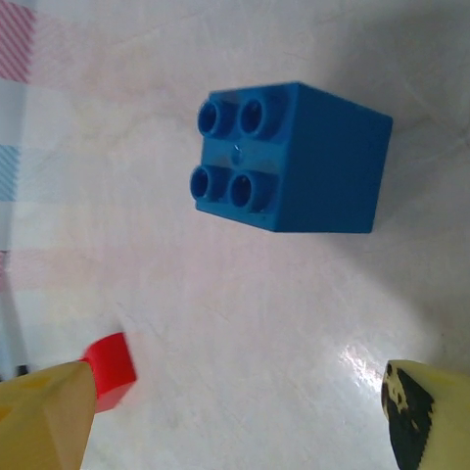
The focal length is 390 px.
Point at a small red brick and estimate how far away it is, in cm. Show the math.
Pixel: (112, 371)
Edges: (100, 339), (119, 401)
Apparent span = sqrt((119 - 100)^2 + (401 - 339)^2) = 65 px
Actual span ≈ 4.0 cm
Distance = focal length * actual span / apparent span = 390 * 4.0 / 65 = 24.0 cm
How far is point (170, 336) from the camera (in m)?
0.192
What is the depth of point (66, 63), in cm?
32.7
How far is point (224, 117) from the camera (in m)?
0.091
